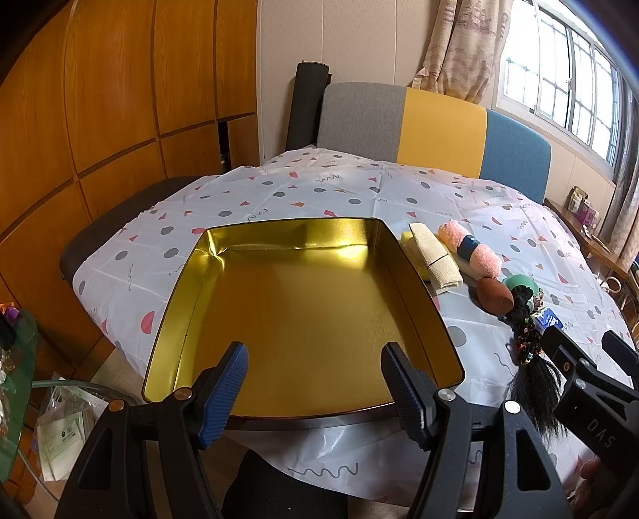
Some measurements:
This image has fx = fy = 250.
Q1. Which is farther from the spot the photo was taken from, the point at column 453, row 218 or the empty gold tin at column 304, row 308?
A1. The point at column 453, row 218

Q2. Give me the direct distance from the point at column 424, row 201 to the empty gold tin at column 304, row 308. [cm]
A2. 48.2 cm

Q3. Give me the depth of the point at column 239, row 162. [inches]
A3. 49.7 in

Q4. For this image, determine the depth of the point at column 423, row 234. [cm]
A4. 31.9 cm

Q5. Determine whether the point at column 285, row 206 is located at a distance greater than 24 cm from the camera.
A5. Yes

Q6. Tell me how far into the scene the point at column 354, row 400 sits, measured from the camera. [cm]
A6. 21.0 cm

